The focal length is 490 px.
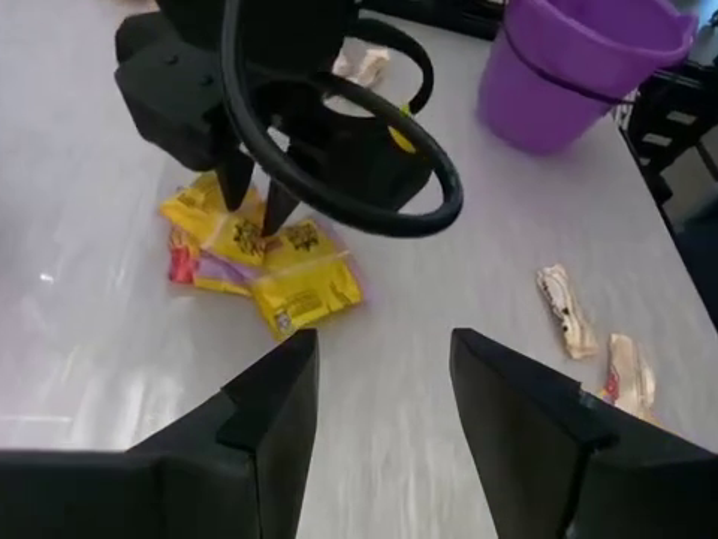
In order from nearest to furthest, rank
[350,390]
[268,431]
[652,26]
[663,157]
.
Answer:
[268,431], [350,390], [652,26], [663,157]

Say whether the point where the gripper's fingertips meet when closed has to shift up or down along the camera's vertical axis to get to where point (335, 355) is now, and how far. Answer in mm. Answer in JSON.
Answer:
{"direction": "down", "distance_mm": 35}

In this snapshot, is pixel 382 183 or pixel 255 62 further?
pixel 382 183

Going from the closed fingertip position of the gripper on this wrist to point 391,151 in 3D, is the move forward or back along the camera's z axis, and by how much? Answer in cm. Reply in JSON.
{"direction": "forward", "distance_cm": 12.7}

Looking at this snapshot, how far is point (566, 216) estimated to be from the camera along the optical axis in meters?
0.46

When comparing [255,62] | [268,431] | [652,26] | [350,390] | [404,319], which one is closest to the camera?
[268,431]

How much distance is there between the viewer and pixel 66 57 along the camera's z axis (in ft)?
1.27

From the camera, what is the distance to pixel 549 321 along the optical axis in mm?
380

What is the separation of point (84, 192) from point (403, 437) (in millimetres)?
266

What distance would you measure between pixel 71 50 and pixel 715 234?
3.895 ft

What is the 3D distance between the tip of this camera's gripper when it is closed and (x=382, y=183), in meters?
0.13

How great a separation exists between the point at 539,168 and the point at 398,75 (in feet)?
0.57

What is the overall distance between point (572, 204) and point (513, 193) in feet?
0.21

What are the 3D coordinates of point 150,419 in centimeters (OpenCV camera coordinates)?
(-11.3, 8.2, 25.8)

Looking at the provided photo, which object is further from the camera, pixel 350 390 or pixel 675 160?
pixel 675 160

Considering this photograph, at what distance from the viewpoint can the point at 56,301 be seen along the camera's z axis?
277mm

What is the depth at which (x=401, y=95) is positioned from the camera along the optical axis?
1.612 feet

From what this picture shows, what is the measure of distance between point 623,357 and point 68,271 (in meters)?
0.38

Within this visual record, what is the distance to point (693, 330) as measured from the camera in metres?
0.42

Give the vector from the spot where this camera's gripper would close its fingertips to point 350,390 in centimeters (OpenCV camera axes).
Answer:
(-1.2, 5.5, 19.2)

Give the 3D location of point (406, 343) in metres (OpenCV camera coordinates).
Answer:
(0.032, 0.050, 0.331)

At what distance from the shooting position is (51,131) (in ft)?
1.13

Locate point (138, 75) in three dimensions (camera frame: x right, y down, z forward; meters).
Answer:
(-0.092, -0.080, 0.198)

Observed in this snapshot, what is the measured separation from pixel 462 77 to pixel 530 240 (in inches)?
8.81

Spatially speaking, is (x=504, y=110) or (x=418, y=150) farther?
(x=504, y=110)

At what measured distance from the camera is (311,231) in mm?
343

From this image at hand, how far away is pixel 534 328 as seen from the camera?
14.60 inches
